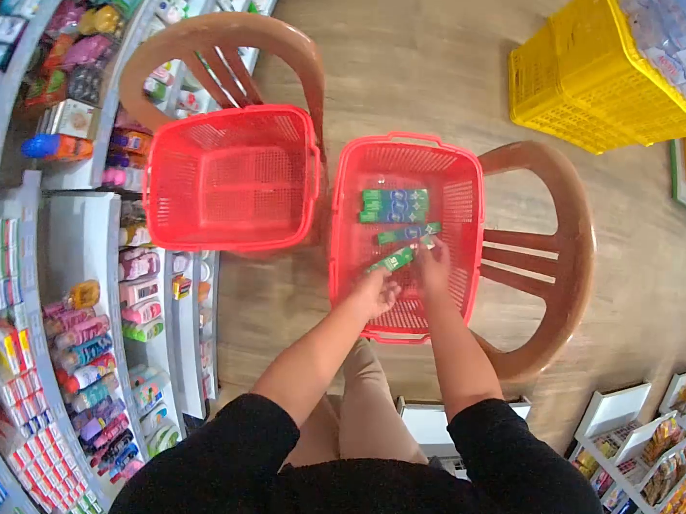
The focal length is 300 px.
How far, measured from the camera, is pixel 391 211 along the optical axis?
0.73 meters

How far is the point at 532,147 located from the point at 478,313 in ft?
3.17

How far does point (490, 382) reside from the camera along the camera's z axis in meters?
0.38

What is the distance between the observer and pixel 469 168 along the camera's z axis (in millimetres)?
544

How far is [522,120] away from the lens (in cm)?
103.7

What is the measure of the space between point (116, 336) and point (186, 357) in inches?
18.17

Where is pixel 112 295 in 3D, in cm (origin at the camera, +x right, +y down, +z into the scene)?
(-53.5, 8.4, 53.4)

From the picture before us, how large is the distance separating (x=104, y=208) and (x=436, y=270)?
72.2 cm

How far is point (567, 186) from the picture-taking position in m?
0.36

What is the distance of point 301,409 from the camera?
348 mm

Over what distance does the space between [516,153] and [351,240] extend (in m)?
0.45

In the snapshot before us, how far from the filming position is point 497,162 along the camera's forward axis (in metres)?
0.48

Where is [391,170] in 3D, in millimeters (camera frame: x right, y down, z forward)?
(119, -218, 720)

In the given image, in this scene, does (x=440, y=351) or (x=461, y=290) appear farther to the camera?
(x=461, y=290)

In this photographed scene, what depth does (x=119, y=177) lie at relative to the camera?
520 mm

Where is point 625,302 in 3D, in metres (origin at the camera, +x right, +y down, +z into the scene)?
(1.565, 0.242, 1.090)

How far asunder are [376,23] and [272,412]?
1371 mm

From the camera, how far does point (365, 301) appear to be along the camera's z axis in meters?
0.51

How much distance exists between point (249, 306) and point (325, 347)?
0.83 metres
